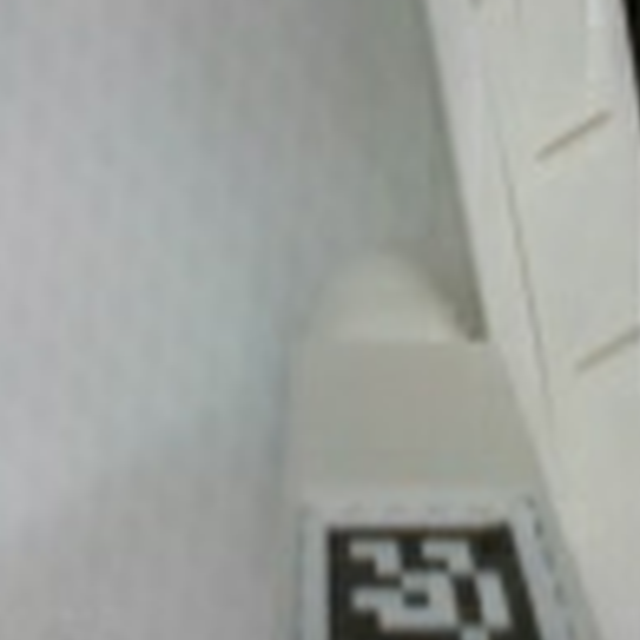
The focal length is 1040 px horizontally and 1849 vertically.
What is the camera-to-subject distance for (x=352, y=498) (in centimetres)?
11.3

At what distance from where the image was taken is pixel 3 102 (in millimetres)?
180

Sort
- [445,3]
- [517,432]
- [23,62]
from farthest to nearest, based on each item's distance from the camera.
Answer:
[23,62]
[445,3]
[517,432]

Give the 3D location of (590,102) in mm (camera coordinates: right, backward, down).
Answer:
(41, -153, -18)

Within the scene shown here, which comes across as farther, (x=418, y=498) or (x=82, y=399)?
(x=82, y=399)

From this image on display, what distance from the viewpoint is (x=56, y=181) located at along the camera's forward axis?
7.16 inches

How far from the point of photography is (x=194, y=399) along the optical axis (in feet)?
0.61

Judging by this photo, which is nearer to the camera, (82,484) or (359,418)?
(359,418)

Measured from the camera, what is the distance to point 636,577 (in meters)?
0.16

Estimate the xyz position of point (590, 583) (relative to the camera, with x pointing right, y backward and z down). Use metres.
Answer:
(0.043, -0.163, 0.023)

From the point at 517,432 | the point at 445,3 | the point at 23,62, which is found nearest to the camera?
the point at 517,432

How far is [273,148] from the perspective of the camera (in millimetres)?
181

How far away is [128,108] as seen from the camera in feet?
0.59

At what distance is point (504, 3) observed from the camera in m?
0.15

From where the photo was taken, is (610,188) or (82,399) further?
(82,399)

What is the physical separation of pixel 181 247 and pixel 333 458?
0.08 metres

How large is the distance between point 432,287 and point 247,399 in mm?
35

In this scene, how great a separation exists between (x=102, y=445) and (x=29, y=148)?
32mm

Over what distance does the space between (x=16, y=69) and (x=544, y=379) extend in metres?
0.09

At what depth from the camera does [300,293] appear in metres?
0.18

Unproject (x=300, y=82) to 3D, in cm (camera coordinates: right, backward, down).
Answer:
(-0.3, -17.9, -2.3)
